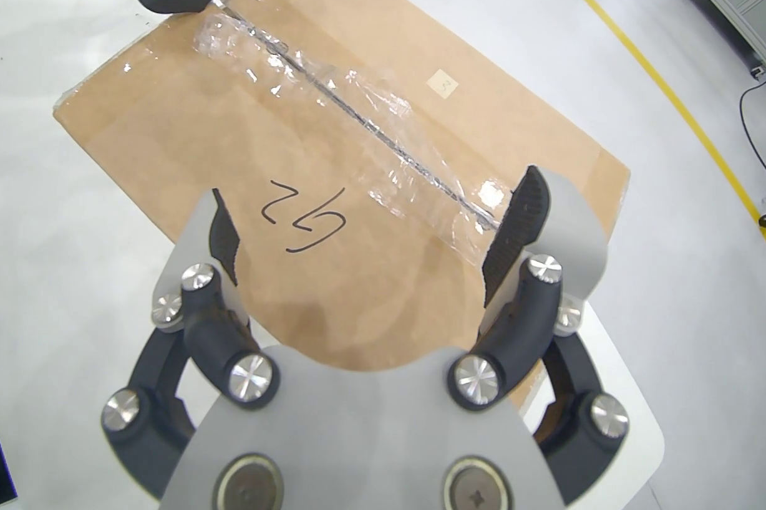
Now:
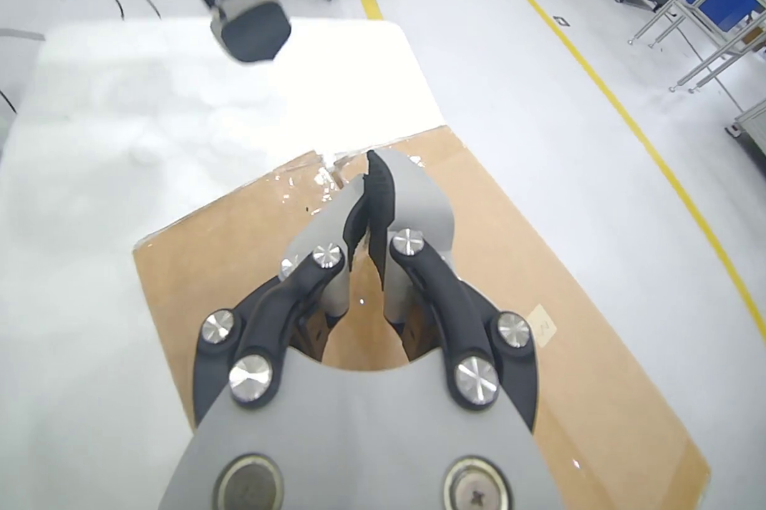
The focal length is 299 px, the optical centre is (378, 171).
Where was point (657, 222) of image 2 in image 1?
[615, 87]
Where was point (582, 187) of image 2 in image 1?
[541, 66]
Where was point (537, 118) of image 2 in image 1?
[489, 4]
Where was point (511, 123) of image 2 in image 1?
[463, 14]
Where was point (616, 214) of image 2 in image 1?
[575, 85]
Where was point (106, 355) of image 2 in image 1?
[101, 240]
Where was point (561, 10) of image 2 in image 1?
out of view
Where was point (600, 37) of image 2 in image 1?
out of view
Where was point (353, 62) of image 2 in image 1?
out of view
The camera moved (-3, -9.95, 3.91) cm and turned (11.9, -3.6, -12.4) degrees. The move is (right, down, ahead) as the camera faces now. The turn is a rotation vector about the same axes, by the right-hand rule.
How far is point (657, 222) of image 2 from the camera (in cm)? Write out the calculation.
Match in image 1: (615, 87)
Lens distortion: too large to triangulate
Depth ≈ 129.3 cm
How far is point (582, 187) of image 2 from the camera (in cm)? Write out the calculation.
Match in image 1: (541, 66)
Lens distortion: too large to triangulate
Depth ≈ 129.9 cm
